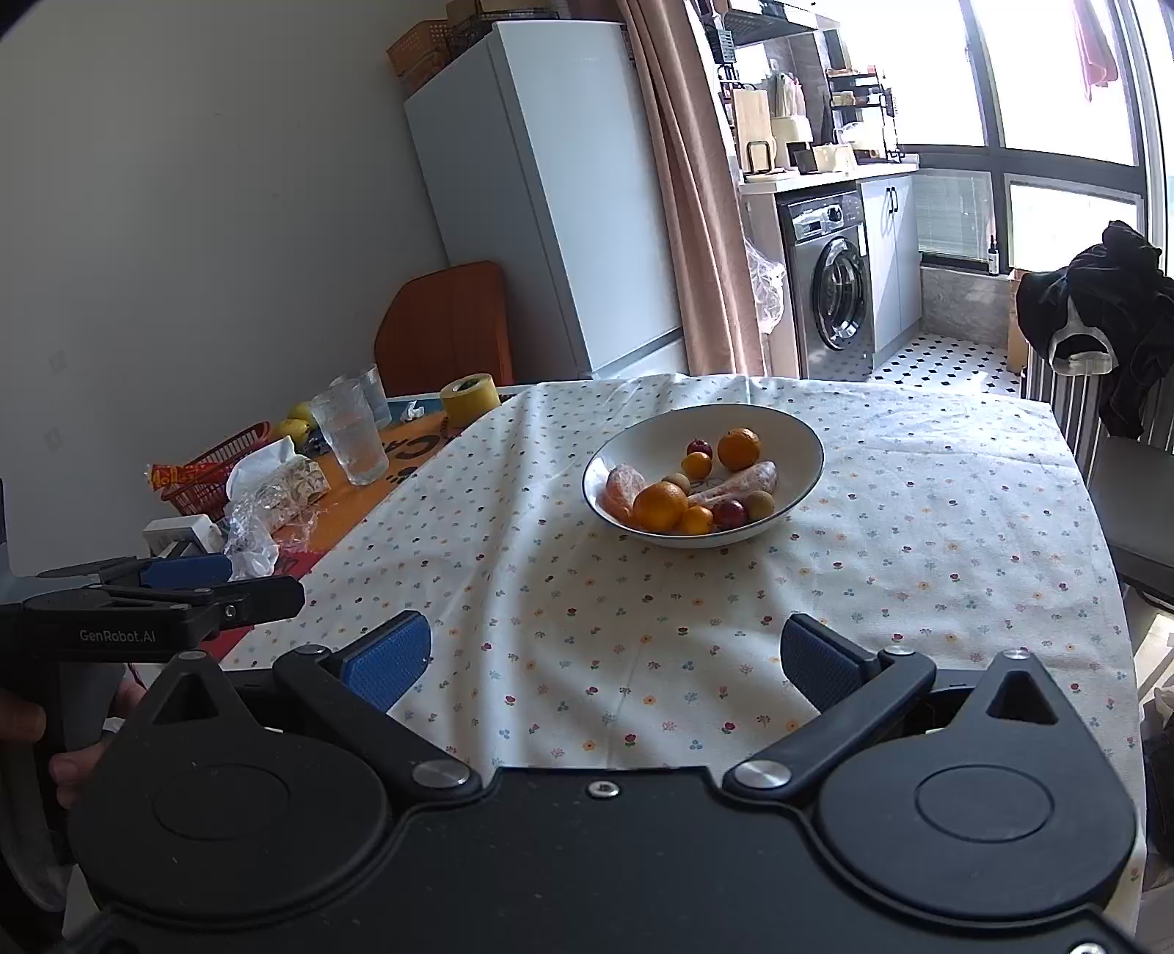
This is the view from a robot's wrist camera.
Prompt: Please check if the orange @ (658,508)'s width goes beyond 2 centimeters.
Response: yes

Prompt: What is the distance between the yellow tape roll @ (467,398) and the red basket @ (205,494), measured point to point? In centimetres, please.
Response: About 45.0 centimeters apart.

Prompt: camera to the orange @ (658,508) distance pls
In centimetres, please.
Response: 42.2 centimeters, roughly.

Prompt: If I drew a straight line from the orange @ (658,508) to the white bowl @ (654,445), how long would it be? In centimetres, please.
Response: That's roughly 12.2 centimeters.

